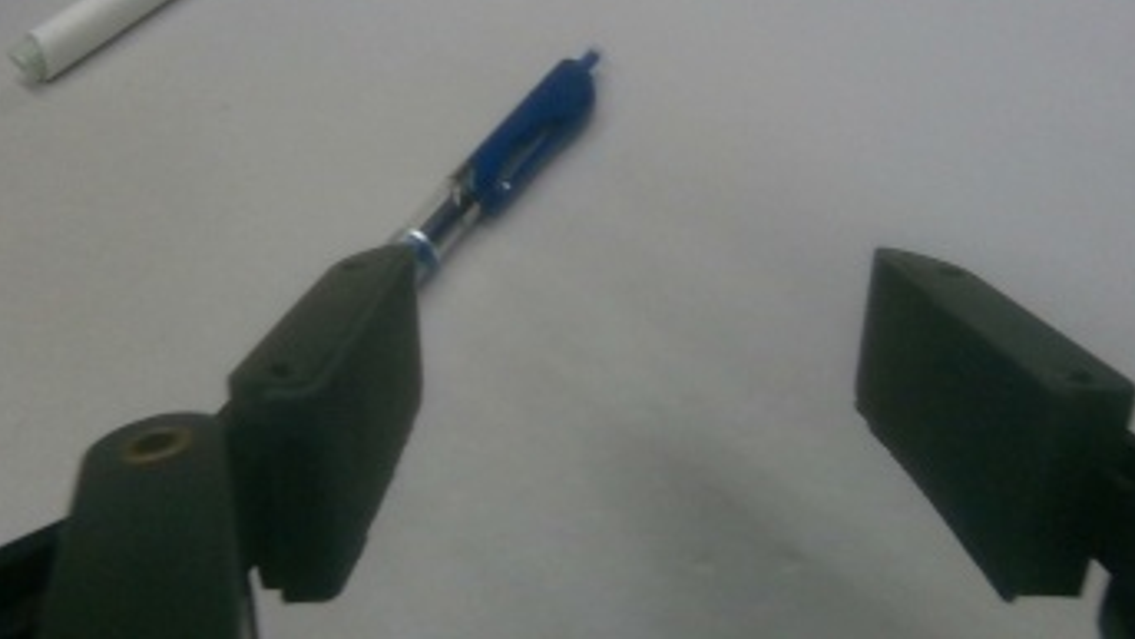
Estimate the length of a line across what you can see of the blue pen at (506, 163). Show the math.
True size ≈ 1.3 cm
Opposite edges: (485, 144), (526, 182)
Size in the image = sqrt((526 - 485)^2 + (182 - 144)^2) = 56 px
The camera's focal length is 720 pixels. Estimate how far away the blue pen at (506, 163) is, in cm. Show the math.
Depth = focal length * true size / size in the image = 720 * 1.3 / 56 = 16.7 cm
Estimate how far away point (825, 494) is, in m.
0.133
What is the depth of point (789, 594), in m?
0.123
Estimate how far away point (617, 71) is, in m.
0.201
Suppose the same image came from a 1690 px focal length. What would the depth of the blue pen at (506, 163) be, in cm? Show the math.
Depth = focal length * true size / size in the image = 1690 * 1.3 / 56 = 39.2 cm
